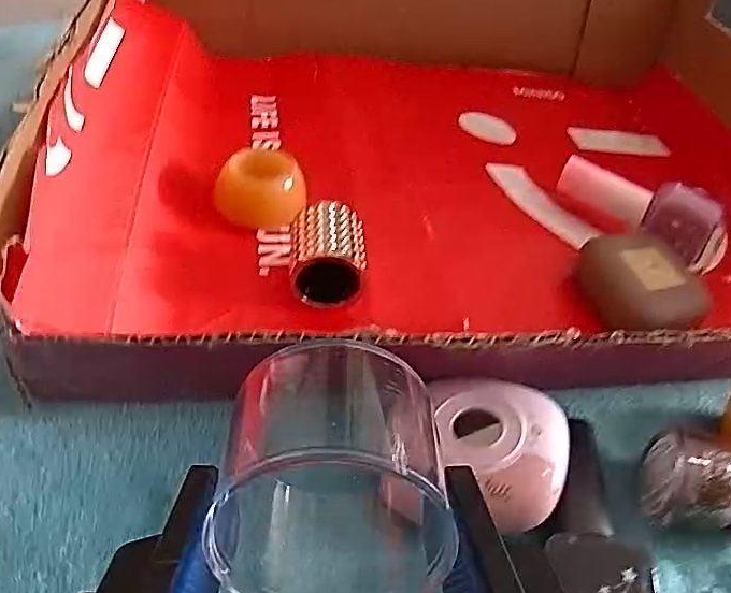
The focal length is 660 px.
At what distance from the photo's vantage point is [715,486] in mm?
172

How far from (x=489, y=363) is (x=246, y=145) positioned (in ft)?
0.566

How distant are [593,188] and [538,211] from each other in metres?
0.028

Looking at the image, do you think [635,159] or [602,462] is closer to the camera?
[602,462]

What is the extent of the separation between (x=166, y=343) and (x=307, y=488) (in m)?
0.059

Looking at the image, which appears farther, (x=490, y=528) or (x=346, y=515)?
(x=346, y=515)

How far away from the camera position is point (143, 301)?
205 millimetres

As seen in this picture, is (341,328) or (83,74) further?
(83,74)

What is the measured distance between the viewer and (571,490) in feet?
0.575

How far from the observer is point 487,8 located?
37.8 cm

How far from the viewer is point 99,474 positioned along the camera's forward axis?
172mm

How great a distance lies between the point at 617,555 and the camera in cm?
15.7

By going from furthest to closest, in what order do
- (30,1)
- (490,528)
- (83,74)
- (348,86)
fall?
(30,1) → (348,86) → (83,74) → (490,528)

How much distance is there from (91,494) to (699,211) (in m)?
0.253

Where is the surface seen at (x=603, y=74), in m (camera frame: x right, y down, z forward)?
(0.164, -0.152, 0.416)

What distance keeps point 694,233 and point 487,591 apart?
0.737 feet

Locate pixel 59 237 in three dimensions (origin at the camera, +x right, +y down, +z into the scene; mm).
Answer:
(-98, -20, 198)

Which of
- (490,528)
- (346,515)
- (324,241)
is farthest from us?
(324,241)

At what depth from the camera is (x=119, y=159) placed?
24.2cm

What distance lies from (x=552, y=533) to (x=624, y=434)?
2.37 inches

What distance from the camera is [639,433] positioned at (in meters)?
0.211

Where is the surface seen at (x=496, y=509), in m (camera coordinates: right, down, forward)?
(0.034, 0.054, 0.162)

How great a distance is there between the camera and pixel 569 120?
37.8cm
